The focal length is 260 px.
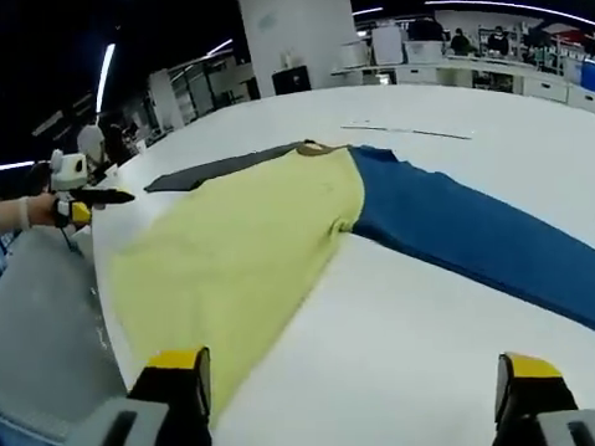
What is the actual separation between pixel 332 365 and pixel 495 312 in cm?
12.0

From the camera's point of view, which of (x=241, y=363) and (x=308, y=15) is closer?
(x=241, y=363)

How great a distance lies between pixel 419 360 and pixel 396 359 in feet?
0.05

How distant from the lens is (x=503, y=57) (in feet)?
9.78

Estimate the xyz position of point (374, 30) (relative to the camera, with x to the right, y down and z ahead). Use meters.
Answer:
(0.592, -1.758, 1.831)

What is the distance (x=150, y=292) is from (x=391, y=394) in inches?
10.69

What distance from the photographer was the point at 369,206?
268mm

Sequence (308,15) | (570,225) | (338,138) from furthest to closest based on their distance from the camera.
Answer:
(308,15), (338,138), (570,225)

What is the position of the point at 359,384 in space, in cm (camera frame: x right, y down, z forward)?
(3.4, 9.9, 13.5)

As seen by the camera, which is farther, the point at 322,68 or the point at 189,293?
the point at 322,68

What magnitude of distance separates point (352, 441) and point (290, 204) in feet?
0.87

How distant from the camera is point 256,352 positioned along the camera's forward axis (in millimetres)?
174

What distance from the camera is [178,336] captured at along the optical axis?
20.6 cm

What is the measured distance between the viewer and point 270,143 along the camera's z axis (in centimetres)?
58.9

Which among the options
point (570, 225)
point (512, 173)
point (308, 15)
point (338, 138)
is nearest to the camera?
point (570, 225)

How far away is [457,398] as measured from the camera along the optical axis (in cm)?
10.5

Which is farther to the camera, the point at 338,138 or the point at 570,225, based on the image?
the point at 338,138

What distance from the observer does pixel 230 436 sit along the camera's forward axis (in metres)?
0.12

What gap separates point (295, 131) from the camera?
62.8cm

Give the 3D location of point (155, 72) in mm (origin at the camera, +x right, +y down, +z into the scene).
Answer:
(-3147, -3087, 4273)

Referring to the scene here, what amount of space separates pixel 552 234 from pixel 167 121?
19.502ft

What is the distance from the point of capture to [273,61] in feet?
8.59

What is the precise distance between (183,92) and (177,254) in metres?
5.79
